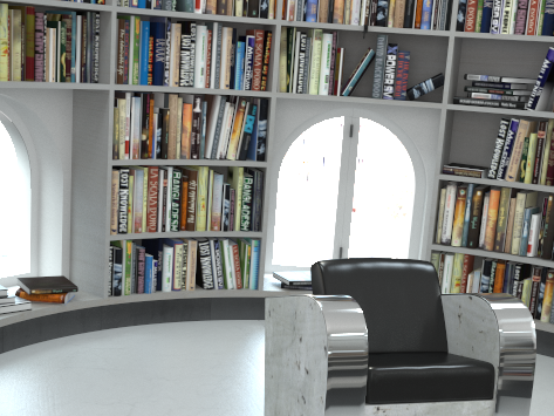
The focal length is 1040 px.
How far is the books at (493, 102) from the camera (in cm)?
569.4
